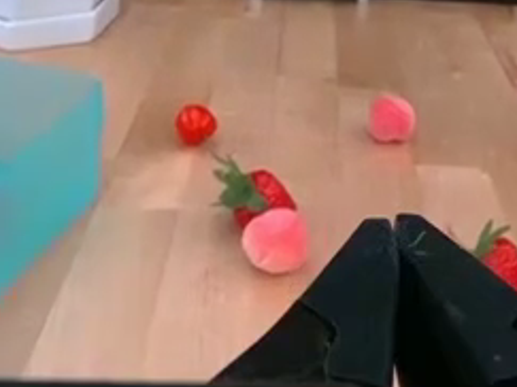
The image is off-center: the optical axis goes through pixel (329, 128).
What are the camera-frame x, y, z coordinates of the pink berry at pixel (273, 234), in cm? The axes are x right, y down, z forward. (-2.8, 5.3, 34.5)
